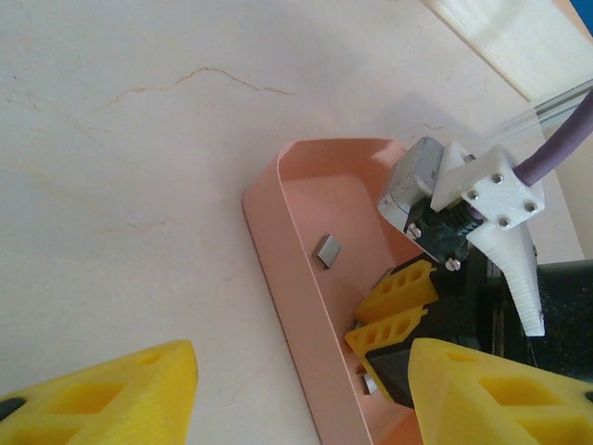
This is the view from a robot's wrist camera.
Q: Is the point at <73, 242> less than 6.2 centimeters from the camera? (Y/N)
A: N
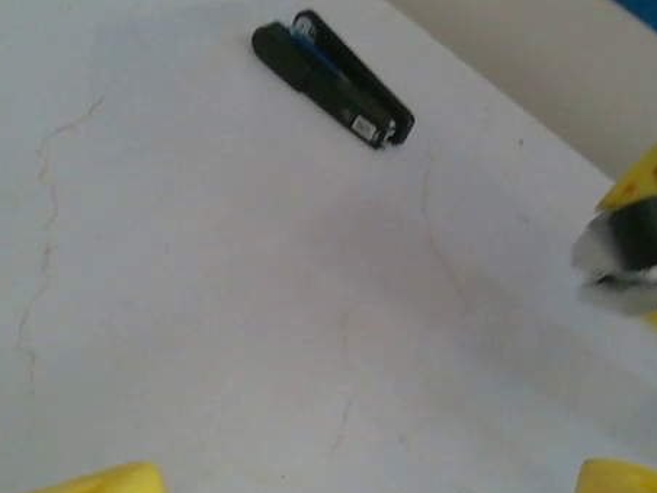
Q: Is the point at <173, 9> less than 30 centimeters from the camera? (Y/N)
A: N
